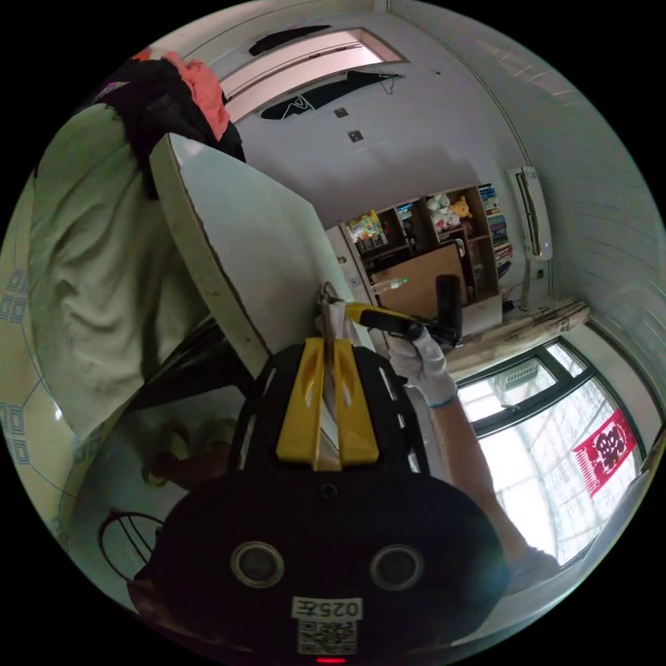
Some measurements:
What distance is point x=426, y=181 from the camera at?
116 centimetres
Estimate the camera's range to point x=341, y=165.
119 centimetres
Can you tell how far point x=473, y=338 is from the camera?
142 centimetres
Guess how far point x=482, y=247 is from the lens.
126 centimetres
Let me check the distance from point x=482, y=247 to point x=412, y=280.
75 centimetres
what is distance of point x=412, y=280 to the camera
138 centimetres
